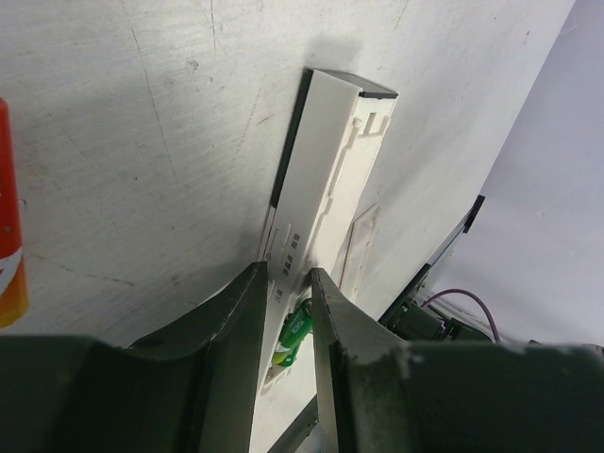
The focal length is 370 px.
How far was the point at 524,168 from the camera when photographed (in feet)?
2.004

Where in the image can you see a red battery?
(8, 217)

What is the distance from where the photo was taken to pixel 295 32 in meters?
0.107

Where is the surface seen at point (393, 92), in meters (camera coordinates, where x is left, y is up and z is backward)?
(-0.033, 0.049, -0.131)

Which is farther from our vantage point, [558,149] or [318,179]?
[558,149]

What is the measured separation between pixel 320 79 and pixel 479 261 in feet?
2.458

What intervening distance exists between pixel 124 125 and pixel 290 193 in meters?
0.068

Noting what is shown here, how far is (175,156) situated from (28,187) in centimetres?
3.3

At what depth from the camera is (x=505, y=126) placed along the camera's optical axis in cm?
49.7

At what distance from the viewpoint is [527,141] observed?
0.586 metres

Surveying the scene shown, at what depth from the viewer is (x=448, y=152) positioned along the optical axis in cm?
32.6

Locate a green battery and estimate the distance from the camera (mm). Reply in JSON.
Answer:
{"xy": [294, 332], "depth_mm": 173}

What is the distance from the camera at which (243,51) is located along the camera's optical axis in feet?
0.314

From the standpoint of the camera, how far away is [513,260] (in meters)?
0.711

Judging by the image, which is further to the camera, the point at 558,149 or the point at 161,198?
the point at 558,149

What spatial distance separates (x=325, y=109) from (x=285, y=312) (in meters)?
0.086

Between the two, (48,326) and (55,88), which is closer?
(55,88)

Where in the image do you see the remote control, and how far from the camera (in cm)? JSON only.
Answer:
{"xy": [330, 170], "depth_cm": 12.6}

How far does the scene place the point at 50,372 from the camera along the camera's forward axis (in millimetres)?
32

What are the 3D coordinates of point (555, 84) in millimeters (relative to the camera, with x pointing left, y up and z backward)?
(-365, 209, -523)
